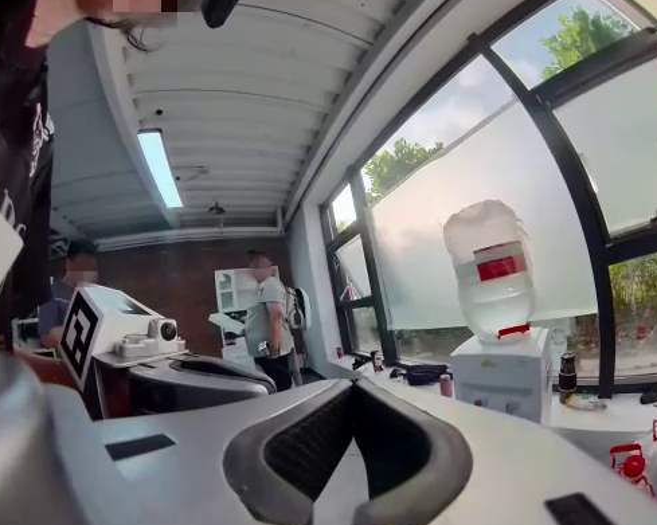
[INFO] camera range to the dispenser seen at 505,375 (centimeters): 42
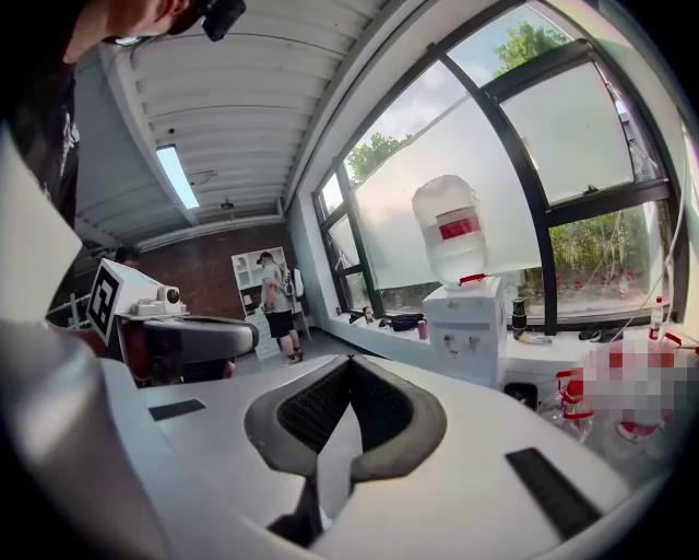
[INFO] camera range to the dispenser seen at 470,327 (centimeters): 56
